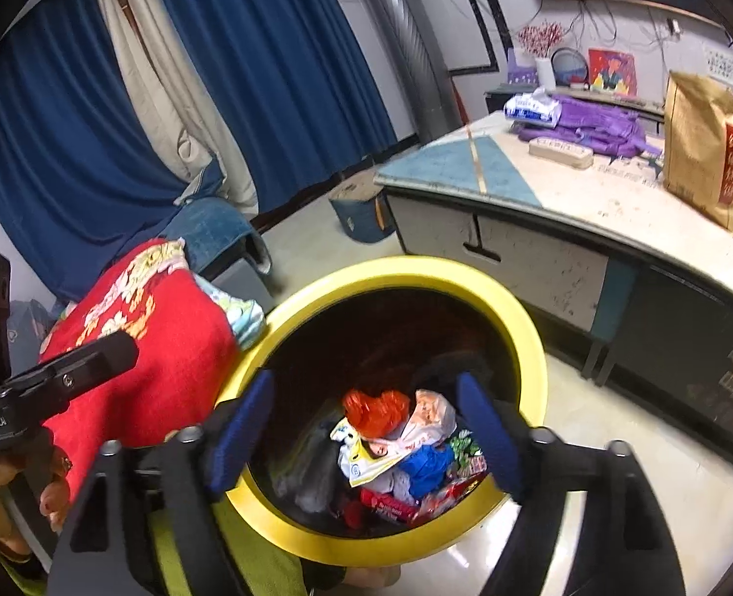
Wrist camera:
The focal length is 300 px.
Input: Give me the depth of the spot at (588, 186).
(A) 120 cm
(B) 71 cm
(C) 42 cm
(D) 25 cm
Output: (C) 42 cm
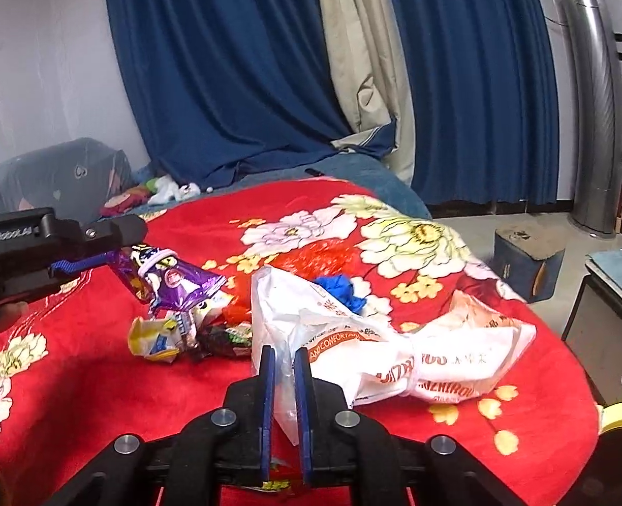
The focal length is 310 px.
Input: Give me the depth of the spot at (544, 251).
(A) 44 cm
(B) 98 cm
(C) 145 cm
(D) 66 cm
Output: (B) 98 cm
